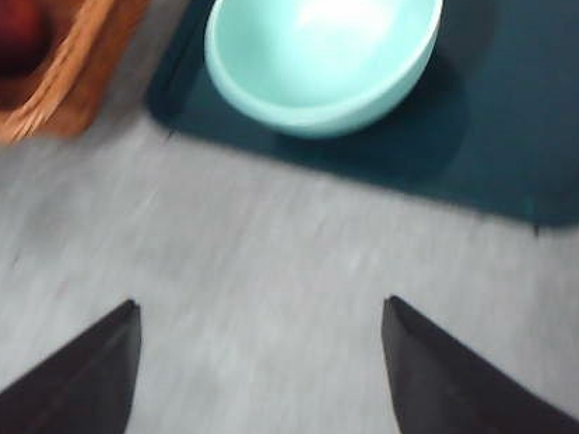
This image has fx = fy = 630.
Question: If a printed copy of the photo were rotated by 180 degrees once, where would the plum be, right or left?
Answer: right

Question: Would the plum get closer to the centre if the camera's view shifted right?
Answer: no

